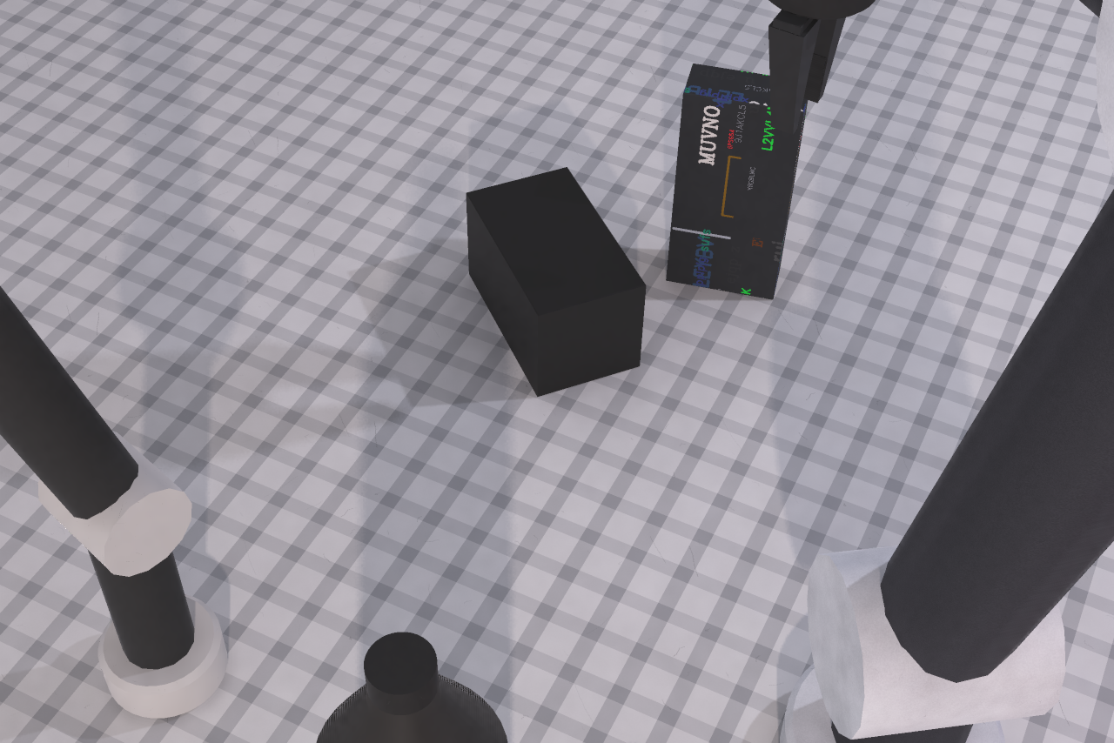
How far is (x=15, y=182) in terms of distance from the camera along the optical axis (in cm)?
130.4

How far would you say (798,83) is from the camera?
3.047 ft

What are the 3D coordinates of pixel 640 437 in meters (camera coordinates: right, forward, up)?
(0.062, 1.114, -0.049)

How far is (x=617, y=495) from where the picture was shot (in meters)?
1.076

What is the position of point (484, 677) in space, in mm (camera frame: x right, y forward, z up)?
(-47, 971, -197)

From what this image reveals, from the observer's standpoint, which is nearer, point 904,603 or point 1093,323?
point 1093,323

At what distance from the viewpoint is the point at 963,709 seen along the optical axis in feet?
2.614

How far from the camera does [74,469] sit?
0.776m

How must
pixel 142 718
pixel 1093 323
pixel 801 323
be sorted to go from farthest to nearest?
pixel 801 323 > pixel 142 718 > pixel 1093 323

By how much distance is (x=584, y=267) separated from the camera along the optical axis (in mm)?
1111

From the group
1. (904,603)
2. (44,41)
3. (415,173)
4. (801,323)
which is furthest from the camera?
(44,41)

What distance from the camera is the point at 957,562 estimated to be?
687mm

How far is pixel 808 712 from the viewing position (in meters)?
0.917

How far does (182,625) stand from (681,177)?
0.500 meters

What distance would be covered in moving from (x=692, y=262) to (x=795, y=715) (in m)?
0.419

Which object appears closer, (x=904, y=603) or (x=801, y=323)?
(x=904, y=603)

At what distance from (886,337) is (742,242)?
0.137 metres

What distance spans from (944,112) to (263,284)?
64.3 centimetres

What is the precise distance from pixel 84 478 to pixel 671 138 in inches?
28.47

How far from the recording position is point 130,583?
2.838 ft

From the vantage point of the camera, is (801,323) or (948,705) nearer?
(948,705)

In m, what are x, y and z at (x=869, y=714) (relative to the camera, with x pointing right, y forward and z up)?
(0.163, 0.788, -0.179)

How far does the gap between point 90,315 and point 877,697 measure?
709mm
